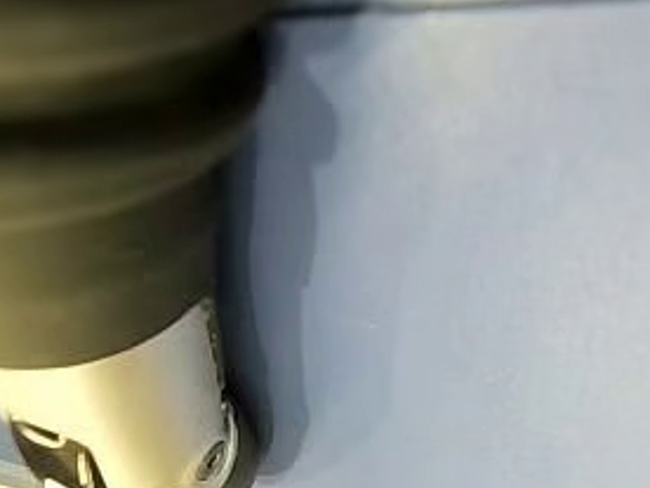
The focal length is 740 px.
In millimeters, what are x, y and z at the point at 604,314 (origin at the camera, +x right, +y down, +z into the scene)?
(32, 8, 84)

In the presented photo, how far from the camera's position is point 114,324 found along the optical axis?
90 mm

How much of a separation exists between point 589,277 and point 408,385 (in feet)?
0.10

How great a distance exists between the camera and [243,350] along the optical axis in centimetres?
11.2

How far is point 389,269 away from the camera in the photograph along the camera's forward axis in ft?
0.30

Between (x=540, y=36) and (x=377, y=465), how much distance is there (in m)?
0.07

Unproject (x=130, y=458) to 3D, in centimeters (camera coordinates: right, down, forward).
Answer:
(-2.7, 3.0, 10.5)

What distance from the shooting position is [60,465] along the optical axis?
0.345 ft

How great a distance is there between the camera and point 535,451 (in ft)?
0.32

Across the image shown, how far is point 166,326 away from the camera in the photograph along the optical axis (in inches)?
3.75

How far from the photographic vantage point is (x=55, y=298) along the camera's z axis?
0.279 ft

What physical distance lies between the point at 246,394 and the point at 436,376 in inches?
1.33

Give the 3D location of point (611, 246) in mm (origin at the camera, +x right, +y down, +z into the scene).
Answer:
(31, 0, 80)

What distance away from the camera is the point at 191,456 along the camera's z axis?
11.0 cm

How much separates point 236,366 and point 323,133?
4.3cm

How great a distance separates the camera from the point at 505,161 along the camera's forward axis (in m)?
0.08
